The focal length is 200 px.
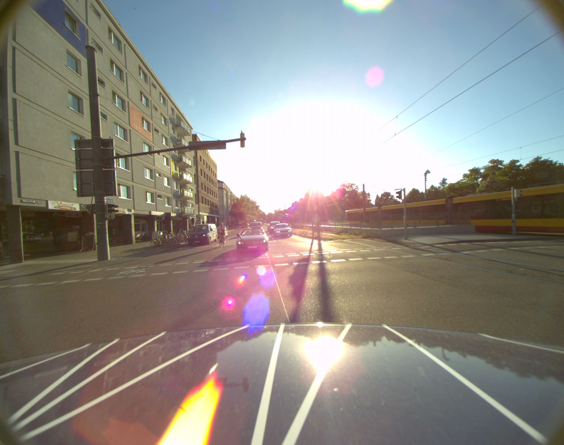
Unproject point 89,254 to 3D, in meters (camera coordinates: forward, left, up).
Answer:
(13.90, 13.61, -2.12)

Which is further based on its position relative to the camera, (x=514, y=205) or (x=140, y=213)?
(x=140, y=213)

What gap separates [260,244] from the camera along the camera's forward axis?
10882mm

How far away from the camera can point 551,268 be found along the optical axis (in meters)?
5.69

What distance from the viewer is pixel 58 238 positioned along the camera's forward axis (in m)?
16.5

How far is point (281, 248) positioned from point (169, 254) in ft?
25.2

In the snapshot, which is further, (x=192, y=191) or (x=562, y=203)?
(x=192, y=191)

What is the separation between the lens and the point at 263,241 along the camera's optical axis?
11.0 metres

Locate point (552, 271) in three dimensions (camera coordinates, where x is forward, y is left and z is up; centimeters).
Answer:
(548, -745, -130)

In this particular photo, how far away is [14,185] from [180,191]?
21320mm

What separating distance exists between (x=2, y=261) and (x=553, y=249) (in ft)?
97.2

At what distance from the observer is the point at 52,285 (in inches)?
272

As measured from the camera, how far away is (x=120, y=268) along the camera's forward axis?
9.21 meters

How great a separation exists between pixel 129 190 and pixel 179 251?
32.6 feet

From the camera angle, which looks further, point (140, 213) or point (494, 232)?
point (140, 213)

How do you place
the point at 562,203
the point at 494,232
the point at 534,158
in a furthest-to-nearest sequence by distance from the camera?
the point at 534,158, the point at 494,232, the point at 562,203

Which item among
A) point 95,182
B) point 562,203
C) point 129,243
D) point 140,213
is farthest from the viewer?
point 140,213

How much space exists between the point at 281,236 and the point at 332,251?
10706mm

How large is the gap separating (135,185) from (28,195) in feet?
32.0

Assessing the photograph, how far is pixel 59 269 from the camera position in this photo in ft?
31.2

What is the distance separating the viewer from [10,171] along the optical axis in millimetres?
10233

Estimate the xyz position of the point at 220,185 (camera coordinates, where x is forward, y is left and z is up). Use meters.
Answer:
(73.94, 23.20, 14.72)

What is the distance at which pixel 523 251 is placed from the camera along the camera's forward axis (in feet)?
27.0
